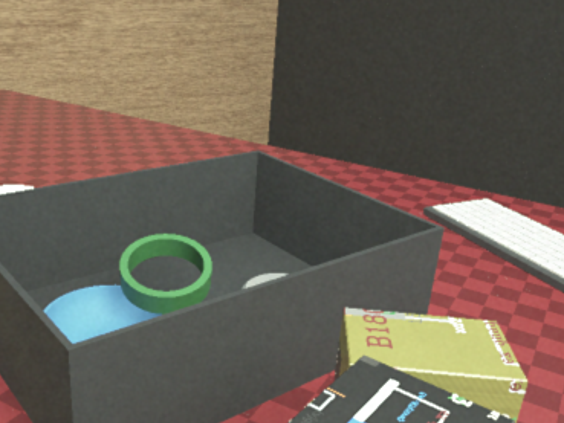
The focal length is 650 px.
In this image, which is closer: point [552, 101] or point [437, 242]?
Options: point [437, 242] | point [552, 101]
point [437, 242]

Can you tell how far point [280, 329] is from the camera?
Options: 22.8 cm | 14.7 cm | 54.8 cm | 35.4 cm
54.8 cm

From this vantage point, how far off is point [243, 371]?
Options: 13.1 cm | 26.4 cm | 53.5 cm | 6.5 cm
53.5 cm

